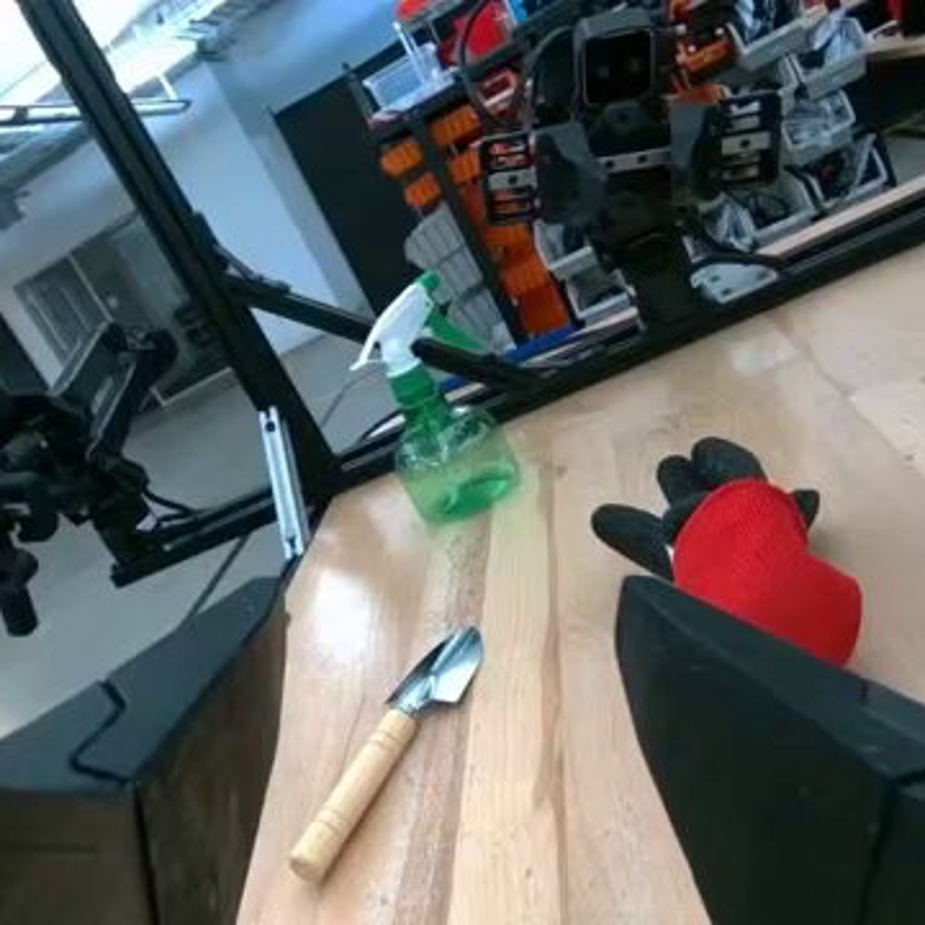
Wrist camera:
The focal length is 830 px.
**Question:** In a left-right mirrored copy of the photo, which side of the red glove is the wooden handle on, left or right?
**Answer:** Right

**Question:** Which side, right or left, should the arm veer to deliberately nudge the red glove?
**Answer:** Right

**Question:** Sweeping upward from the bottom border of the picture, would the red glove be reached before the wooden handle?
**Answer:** No

